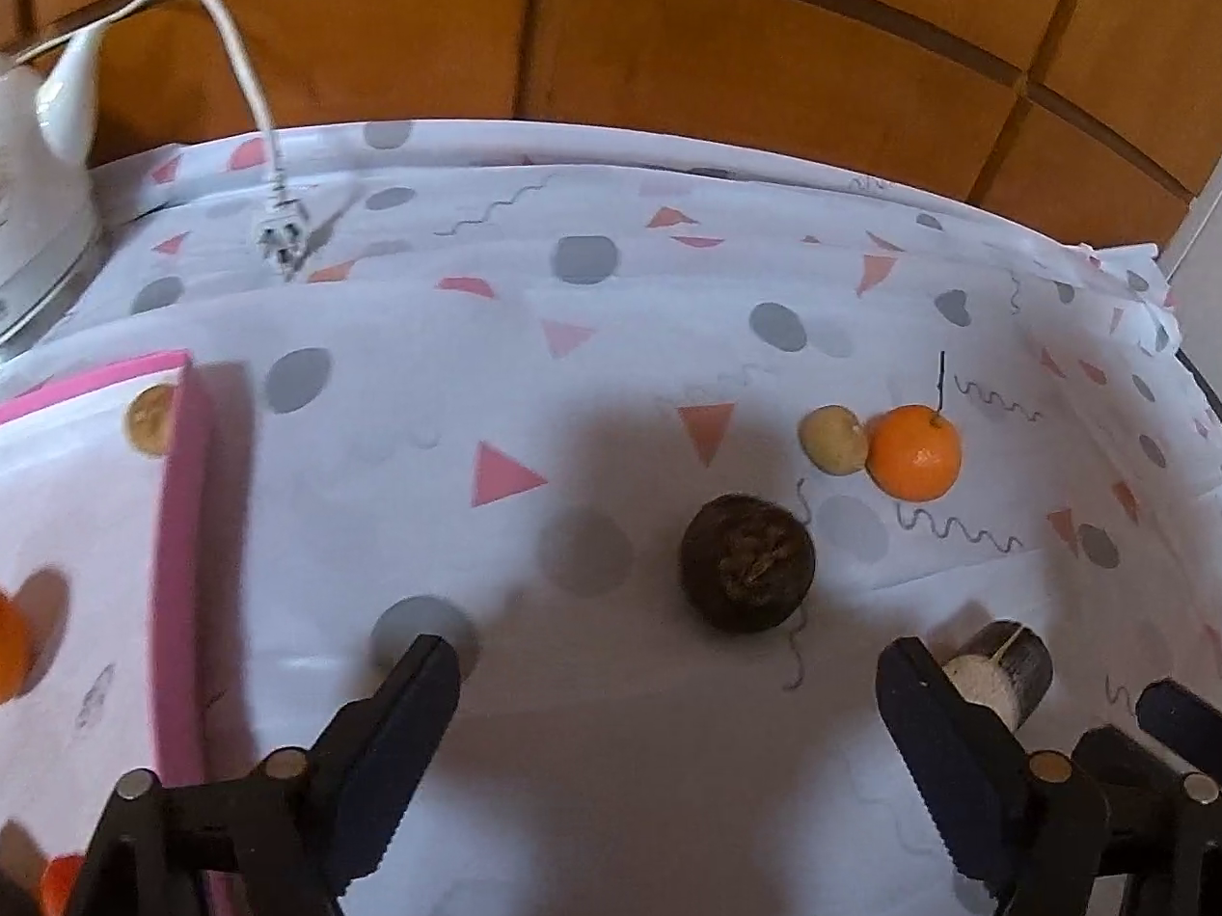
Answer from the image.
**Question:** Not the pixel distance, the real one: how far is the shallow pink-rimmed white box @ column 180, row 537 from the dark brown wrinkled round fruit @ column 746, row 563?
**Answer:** About 17.1cm

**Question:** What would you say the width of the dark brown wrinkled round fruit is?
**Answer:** About 4.2cm

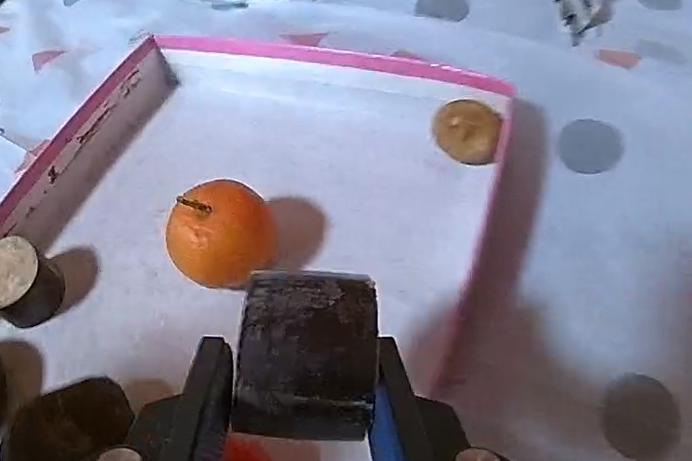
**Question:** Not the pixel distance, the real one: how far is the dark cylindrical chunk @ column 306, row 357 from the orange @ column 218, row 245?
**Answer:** About 9.0cm

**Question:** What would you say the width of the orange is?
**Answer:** About 4.0cm

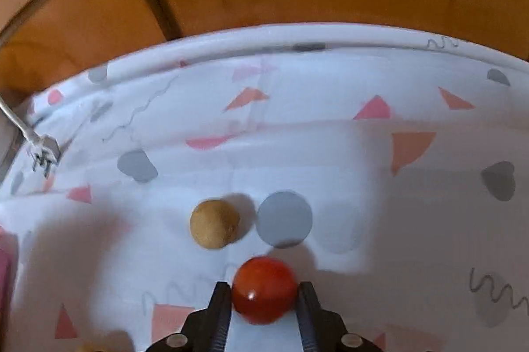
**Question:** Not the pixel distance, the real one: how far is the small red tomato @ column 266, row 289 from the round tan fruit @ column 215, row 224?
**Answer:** About 4.2cm

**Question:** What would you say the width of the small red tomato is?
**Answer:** About 2.8cm

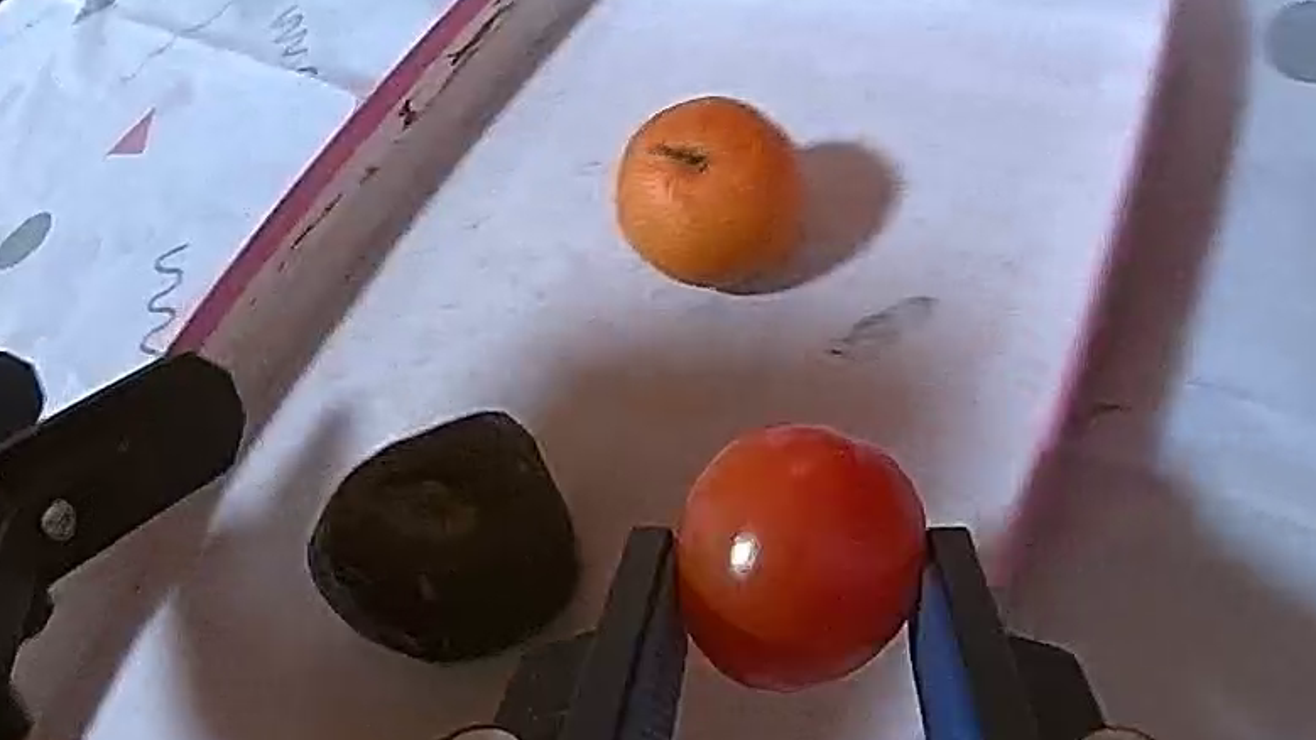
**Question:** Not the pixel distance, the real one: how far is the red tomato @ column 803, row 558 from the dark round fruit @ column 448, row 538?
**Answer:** About 8.9cm

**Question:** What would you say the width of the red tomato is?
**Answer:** About 2.7cm

